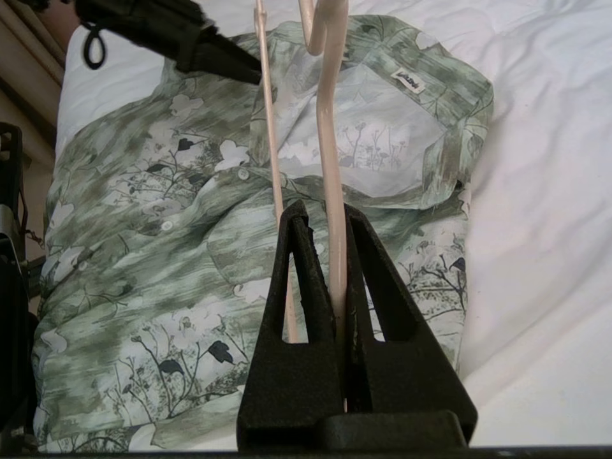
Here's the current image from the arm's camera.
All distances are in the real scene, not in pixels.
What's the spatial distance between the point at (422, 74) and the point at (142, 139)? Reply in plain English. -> distance from the point at (422, 74) to the point at (142, 139) is roughly 0.343 m
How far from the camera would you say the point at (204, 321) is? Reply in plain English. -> The camera sees the point at (204, 321) at a depth of 0.340 m.
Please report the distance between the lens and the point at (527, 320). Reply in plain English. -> The distance between the lens and the point at (527, 320) is 0.280 m.
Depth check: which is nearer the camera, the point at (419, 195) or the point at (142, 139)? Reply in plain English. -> The point at (419, 195) and the point at (142, 139) differ in depth, and the closer of them is the point at (419, 195).
